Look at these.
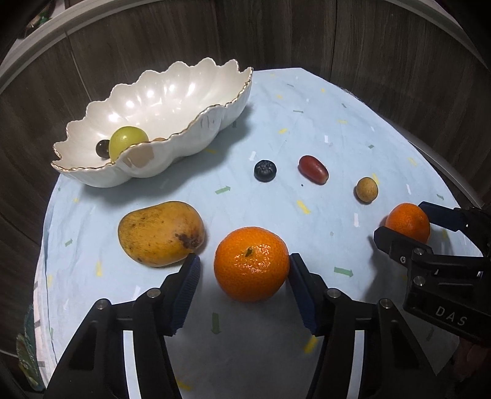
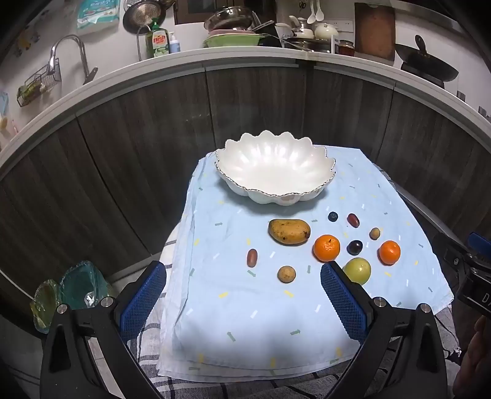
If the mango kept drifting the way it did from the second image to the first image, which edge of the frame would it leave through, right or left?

left

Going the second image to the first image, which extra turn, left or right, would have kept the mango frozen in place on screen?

left

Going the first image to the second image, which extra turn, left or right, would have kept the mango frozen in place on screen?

right

